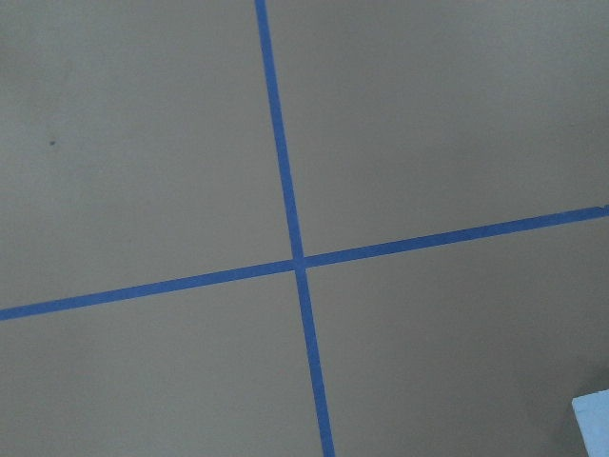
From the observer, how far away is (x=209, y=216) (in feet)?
1.34

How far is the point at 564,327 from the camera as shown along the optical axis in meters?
0.38

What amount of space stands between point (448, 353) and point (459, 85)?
0.796 feet

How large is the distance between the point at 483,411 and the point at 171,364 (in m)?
0.28

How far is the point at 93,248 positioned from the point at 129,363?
111 mm

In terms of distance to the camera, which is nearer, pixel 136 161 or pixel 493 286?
pixel 493 286

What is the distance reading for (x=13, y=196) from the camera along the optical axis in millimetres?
423

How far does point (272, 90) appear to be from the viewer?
417mm

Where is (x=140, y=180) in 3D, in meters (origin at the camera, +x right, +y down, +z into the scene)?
(-0.155, -0.047, 0.416)

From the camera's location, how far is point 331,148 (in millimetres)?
408

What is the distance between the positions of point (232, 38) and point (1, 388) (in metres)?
0.39

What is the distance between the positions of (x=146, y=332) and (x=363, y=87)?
0.991 feet

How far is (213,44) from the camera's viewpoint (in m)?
0.43

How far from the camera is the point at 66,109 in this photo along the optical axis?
429 mm

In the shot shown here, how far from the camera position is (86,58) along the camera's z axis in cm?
43.3

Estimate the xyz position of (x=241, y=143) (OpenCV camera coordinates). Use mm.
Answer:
(-59, -82, 414)

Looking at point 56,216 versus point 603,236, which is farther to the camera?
point 56,216

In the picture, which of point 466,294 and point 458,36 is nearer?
point 466,294

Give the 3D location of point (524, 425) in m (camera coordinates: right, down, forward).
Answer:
(0.186, 0.165, 0.373)

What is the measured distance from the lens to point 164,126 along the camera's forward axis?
421 millimetres

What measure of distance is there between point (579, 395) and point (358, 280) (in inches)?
8.25
